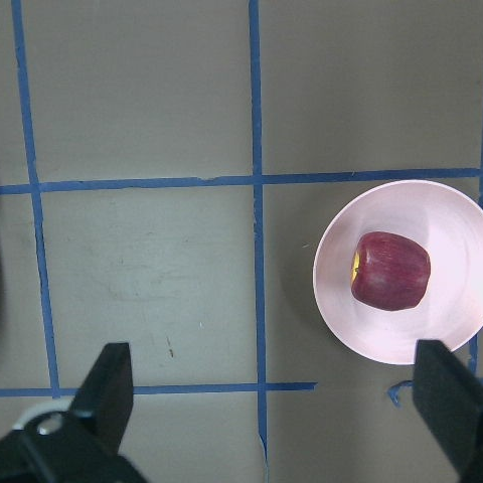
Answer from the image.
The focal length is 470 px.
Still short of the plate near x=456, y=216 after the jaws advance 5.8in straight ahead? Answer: yes
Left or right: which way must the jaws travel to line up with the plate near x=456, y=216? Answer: right
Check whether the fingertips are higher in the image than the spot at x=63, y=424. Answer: yes
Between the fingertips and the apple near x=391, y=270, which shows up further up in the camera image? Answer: the apple near x=391, y=270
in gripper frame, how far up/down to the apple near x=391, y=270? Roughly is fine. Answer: 5cm down
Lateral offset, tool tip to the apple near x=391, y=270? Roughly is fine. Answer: 13cm to the right
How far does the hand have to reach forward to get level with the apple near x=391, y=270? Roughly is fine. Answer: approx. 28cm
